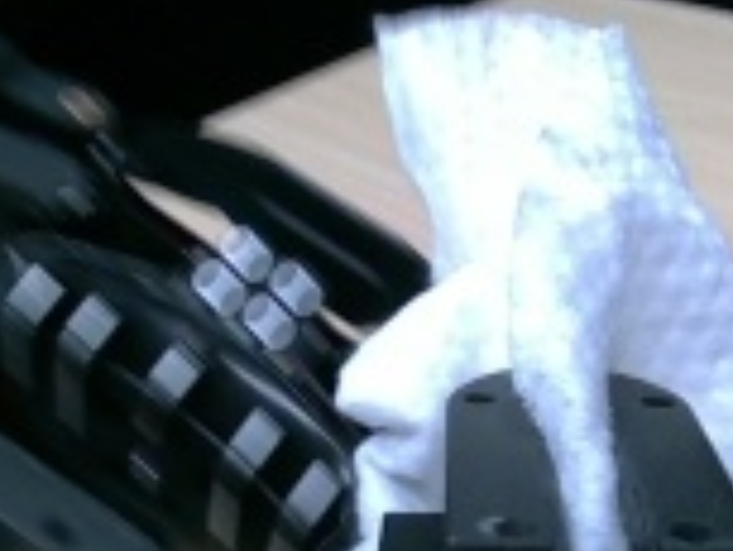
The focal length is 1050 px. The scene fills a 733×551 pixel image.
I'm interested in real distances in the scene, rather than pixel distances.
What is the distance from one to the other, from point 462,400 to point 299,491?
29mm

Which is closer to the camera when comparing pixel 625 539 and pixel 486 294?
pixel 625 539

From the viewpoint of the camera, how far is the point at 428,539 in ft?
0.280

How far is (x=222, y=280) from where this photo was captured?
0.465 feet

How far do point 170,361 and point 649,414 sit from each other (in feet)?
0.186

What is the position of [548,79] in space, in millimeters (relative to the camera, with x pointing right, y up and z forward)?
(22, 23, 124)

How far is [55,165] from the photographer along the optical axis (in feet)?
0.545

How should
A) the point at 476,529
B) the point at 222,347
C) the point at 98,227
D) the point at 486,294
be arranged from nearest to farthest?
1. the point at 476,529
2. the point at 486,294
3. the point at 222,347
4. the point at 98,227

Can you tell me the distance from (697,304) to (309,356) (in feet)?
0.167

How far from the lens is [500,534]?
74mm

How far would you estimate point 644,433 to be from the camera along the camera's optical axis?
0.089 m

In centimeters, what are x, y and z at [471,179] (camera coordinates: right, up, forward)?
(1.2, 1.1, 12.1)

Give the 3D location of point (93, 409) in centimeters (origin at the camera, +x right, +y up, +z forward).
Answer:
(-3.2, -1.6, 12.6)

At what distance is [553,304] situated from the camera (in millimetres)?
97

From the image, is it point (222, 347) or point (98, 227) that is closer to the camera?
point (222, 347)

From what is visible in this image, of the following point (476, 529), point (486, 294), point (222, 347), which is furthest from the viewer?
point (222, 347)

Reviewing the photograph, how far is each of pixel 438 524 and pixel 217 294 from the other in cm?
6.0

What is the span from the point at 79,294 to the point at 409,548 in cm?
6.0

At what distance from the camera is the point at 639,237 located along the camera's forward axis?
11.0cm

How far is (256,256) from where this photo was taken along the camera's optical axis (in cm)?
14.9

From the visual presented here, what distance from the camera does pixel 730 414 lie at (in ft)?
0.396
